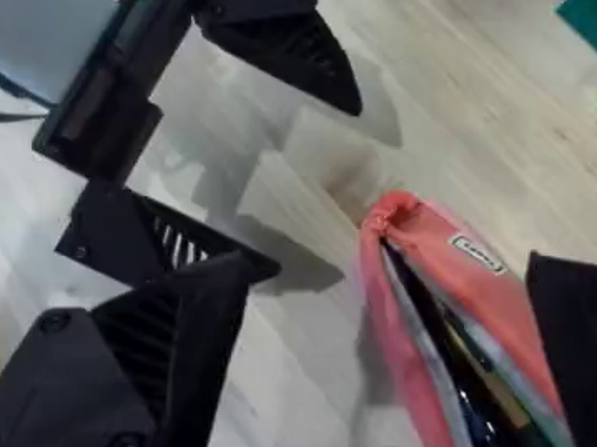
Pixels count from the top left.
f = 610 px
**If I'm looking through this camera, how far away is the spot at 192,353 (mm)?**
about 140 millimetres

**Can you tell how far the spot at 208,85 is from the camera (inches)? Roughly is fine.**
about 19 inches

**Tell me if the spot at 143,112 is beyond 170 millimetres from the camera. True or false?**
true

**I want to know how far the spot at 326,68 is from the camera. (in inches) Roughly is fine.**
about 13 inches

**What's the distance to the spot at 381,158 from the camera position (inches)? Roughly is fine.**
about 17 inches

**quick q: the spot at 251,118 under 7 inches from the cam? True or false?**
false

